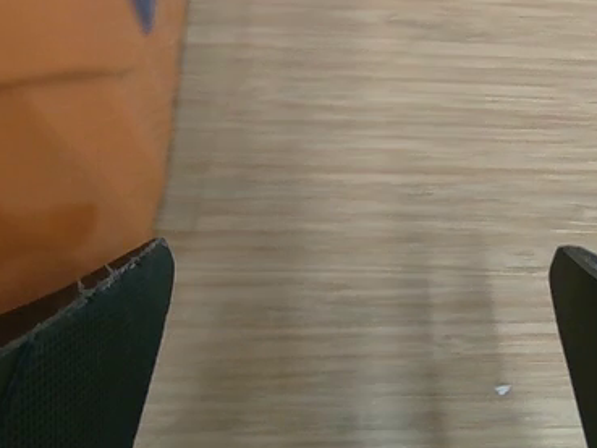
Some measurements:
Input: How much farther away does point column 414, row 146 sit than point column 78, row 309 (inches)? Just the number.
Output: 3.8
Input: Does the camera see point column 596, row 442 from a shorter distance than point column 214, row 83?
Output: Yep
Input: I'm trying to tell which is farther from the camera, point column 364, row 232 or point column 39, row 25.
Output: point column 364, row 232
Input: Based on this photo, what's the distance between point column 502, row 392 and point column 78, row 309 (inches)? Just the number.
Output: 4.8
